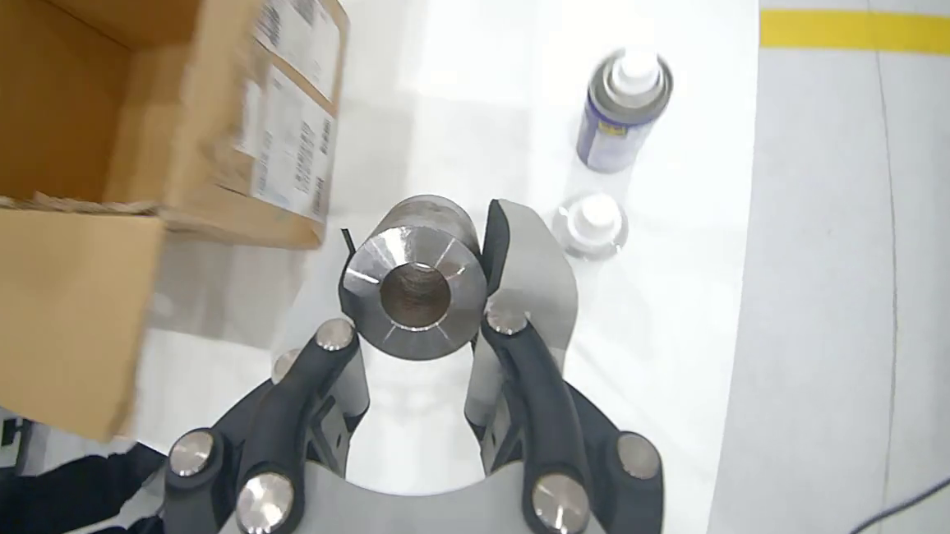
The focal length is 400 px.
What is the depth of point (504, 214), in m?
0.114
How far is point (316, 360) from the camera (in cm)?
8.0
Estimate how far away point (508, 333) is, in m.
0.083
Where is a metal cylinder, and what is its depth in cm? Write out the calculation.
Location: (416, 285)
Edge pixels: (345, 293), (480, 266)
Apparent size = sqrt((480 - 345)^2 + (293 - 266)^2) = 138 px
Real size ≈ 3.4 cm
Distance = focal length * real size / apparent size = 400 * 3.4 / 138 = 9.9 cm
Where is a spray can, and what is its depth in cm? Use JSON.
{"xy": [623, 113], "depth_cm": 21.8}
